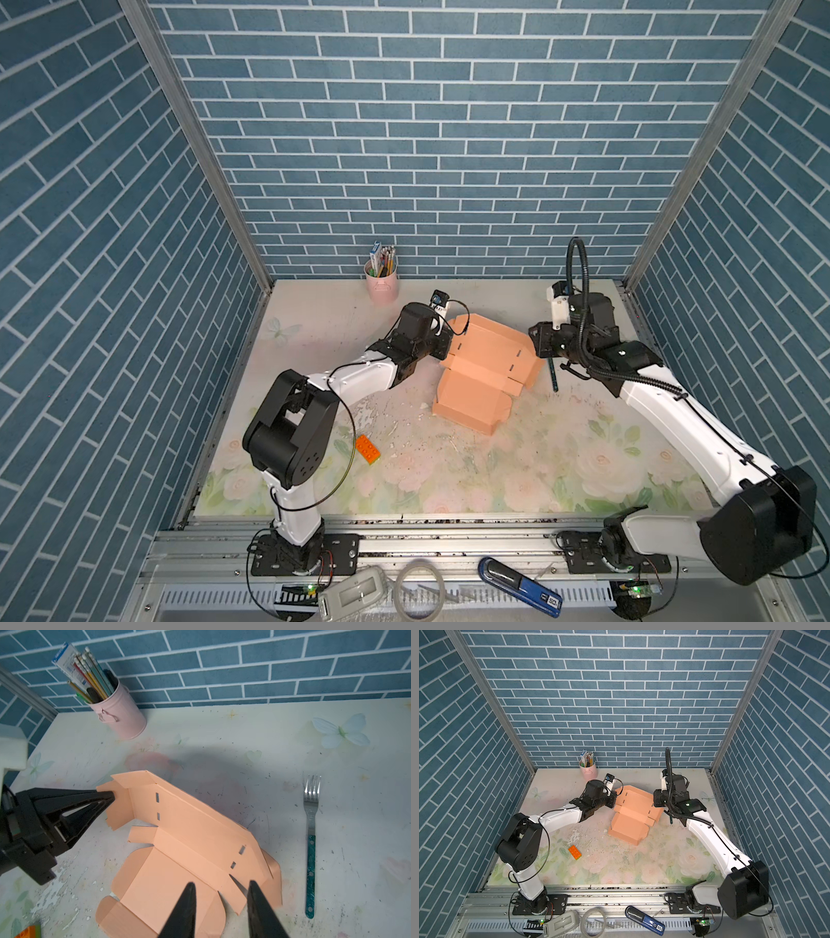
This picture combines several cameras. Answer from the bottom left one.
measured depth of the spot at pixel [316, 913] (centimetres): 24
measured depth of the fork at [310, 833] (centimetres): 29
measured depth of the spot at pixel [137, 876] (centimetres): 34
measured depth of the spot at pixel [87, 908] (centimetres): 35
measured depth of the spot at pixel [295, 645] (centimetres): 34
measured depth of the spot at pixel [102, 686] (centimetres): 41
